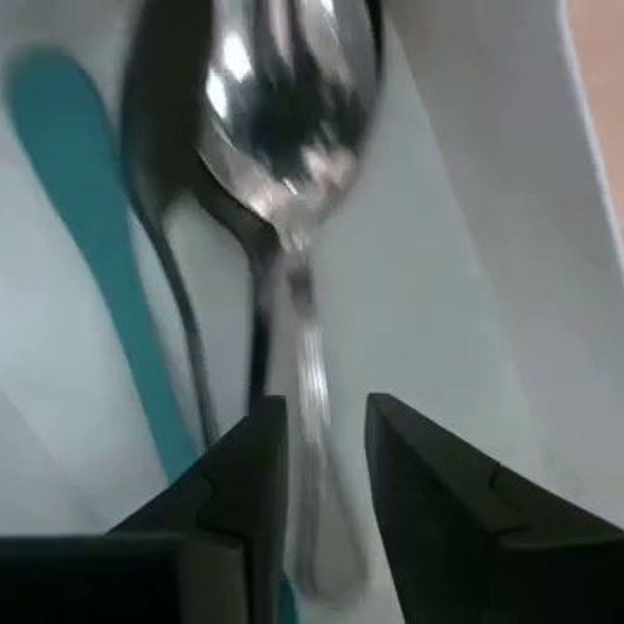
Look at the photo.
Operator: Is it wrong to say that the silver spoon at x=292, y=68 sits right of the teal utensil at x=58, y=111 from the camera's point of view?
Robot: no
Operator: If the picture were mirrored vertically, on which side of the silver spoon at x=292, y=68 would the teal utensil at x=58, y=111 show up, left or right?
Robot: left
